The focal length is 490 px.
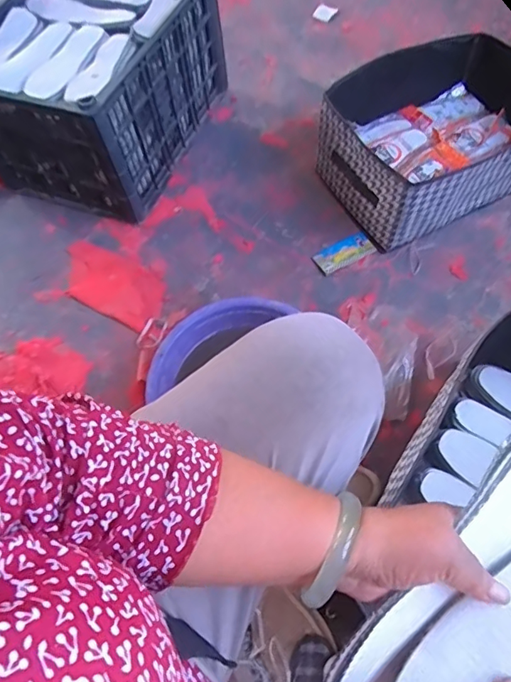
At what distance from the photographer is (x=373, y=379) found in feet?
1.241

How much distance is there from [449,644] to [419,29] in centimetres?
162.9

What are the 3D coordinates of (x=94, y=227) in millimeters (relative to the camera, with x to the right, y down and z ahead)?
(-341, -241, 1068)

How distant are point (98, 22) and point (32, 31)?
0.423ft

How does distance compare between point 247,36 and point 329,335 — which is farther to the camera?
point 247,36

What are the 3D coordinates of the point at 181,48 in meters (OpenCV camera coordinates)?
(-0.150, -0.595, 1.007)

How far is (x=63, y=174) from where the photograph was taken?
3.411 ft

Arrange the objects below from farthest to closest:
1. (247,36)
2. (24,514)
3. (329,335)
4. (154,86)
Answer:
(247,36) > (154,86) > (329,335) > (24,514)

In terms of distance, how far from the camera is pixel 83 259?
1029 millimetres

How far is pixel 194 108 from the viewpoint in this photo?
114.1 centimetres

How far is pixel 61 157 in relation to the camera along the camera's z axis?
975 mm

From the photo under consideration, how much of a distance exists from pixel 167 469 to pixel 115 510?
0.121ft

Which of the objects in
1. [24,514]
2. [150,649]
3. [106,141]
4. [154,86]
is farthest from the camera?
[154,86]

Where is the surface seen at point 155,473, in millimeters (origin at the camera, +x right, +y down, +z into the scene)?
(-60, 80, 301)

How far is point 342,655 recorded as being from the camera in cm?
32.9

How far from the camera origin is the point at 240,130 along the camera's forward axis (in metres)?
1.190

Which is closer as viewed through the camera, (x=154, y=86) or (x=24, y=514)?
(x=24, y=514)

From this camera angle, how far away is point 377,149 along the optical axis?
101.4 cm

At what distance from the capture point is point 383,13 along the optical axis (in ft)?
4.706

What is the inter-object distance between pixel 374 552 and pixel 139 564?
143mm

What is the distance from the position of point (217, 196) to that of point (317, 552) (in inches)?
36.31

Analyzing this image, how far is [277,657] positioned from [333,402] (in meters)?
0.482

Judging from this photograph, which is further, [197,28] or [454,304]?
[197,28]
